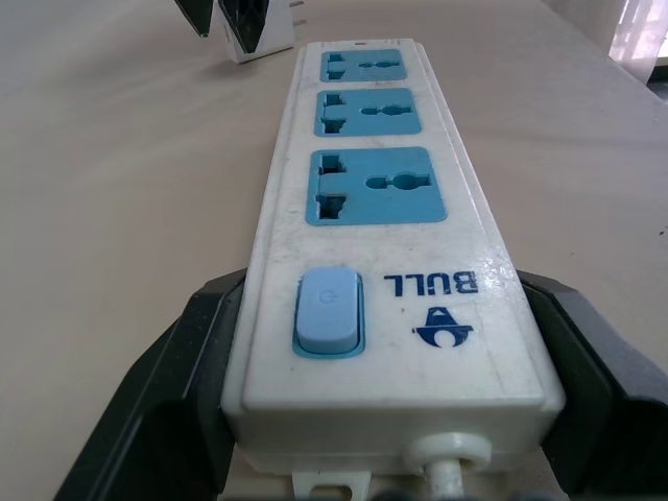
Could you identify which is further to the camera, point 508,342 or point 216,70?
point 216,70

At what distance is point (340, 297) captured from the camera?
2.86 inches

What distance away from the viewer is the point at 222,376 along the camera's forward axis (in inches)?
2.68

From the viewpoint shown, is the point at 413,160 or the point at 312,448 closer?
the point at 312,448

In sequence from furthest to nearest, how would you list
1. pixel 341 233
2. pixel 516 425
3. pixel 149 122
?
pixel 149 122, pixel 341 233, pixel 516 425

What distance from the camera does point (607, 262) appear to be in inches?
4.80

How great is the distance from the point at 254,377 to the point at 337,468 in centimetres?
2.6

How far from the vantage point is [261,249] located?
87mm

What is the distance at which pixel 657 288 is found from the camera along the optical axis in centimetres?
11.3

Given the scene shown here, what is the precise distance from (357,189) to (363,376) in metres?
0.051

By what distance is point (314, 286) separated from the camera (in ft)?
0.245

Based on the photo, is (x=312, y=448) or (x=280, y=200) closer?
(x=312, y=448)

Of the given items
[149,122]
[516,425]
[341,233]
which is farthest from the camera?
[149,122]

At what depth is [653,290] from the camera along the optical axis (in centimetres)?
11.3

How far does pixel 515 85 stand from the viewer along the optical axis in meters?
0.213

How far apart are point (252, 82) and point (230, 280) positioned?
197 mm

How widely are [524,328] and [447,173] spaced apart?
1.84 inches

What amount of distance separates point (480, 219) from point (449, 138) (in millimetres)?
35

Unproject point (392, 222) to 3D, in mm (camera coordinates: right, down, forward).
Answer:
(13, -7, 91)

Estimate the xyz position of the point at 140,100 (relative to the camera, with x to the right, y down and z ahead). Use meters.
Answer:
(-0.117, -0.092, 0.246)

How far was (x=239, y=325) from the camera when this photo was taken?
7.5 cm

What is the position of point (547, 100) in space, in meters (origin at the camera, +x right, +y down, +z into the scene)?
(0.104, -0.074, 0.199)

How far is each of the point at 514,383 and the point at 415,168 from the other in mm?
60
